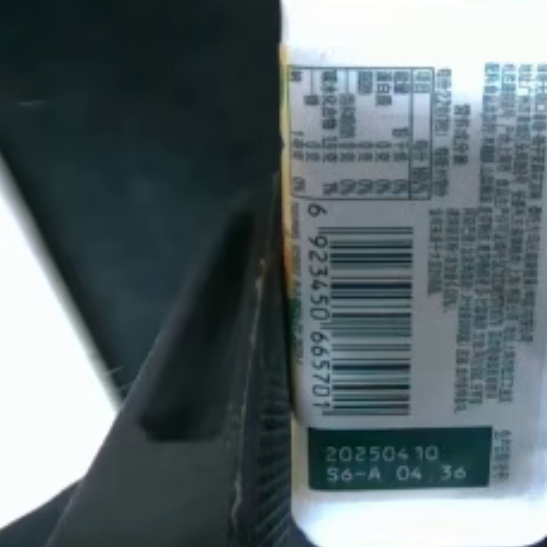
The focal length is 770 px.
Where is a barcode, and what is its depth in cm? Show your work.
Location: (366, 323)
Opposite edges: (326, 321), (412, 321)
Apparent size = 412 - 326 = 86 px
Actual size ≈ 1.1 cm
Distance = focal length × actual size / apparent size = 770 × 1.1 / 86 = 9.8 cm
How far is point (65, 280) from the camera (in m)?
0.17
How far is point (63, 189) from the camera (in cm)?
17.3
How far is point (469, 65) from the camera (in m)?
0.09
